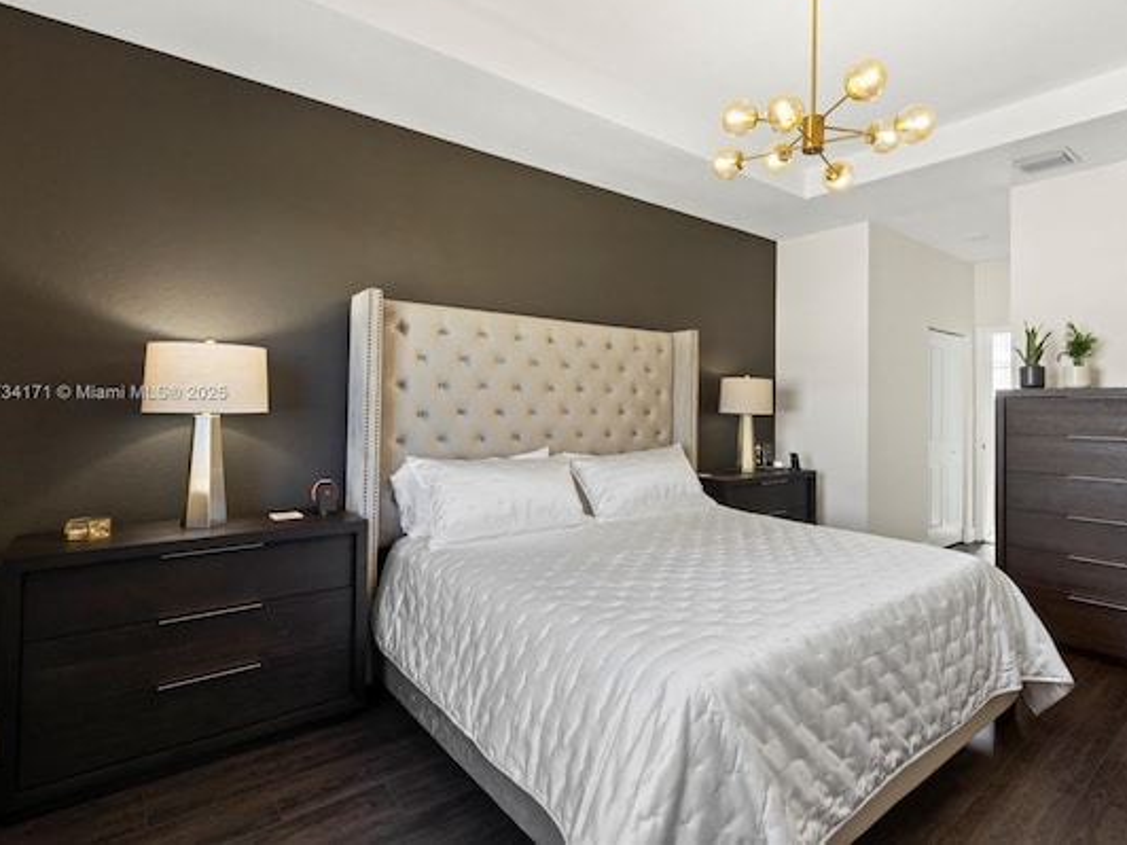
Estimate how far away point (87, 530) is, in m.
2.055
